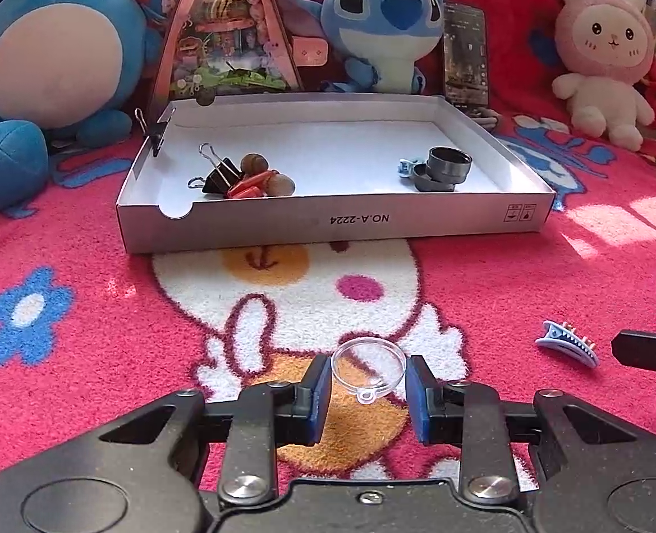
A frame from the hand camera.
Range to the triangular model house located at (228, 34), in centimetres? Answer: About 38.8 centimetres.
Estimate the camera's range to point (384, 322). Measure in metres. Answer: About 0.213 metres.
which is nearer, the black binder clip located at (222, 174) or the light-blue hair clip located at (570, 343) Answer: The light-blue hair clip.
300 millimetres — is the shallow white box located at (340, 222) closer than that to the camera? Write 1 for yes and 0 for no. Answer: 1
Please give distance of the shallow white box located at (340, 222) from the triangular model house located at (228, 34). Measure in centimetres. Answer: About 28.2 centimetres.
